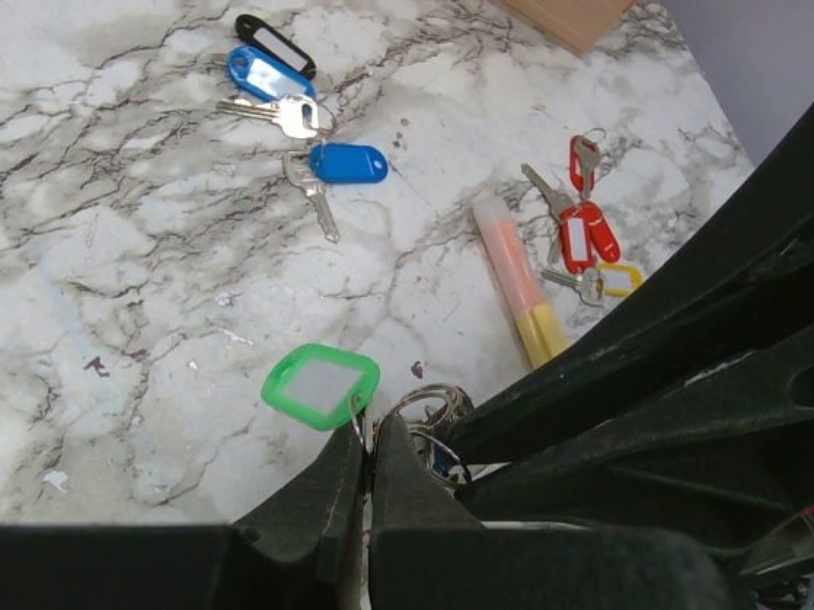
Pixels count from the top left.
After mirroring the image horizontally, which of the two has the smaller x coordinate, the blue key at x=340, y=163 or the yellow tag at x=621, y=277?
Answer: the yellow tag
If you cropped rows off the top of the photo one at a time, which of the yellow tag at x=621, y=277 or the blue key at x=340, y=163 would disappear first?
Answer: the blue key
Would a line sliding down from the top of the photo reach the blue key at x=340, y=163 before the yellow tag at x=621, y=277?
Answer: yes
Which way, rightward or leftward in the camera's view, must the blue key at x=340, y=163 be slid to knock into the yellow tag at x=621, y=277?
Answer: rightward
